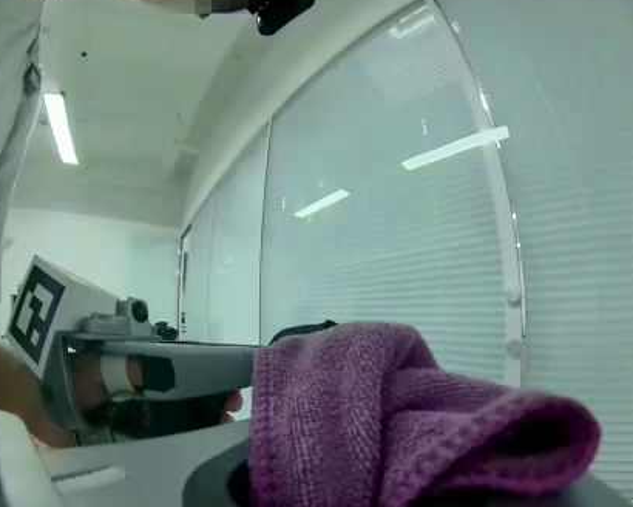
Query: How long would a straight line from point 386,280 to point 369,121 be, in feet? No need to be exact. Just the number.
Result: 2
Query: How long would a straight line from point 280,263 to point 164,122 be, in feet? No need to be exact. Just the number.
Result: 9
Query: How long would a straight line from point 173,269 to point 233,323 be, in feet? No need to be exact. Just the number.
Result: 9
